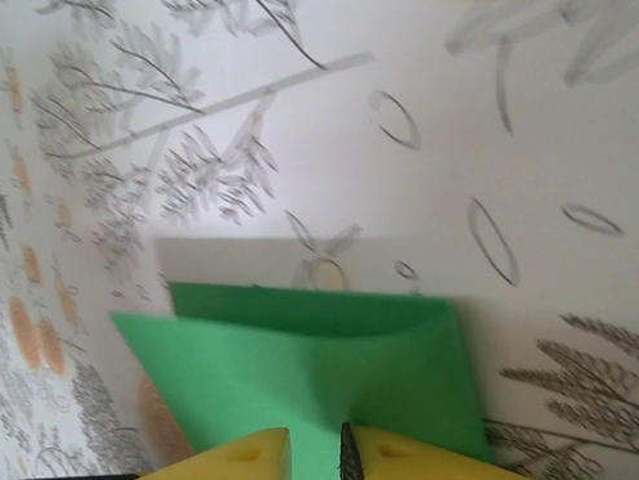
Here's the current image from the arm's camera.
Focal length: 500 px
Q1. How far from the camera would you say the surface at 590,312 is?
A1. I'd estimate 7 centimeters.

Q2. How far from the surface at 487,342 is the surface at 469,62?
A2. About 4 centimeters.

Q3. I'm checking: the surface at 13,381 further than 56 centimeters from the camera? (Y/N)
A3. N

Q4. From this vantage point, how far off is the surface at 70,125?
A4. I'd estimate 17 centimeters.

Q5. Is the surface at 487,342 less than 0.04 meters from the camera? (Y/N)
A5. N

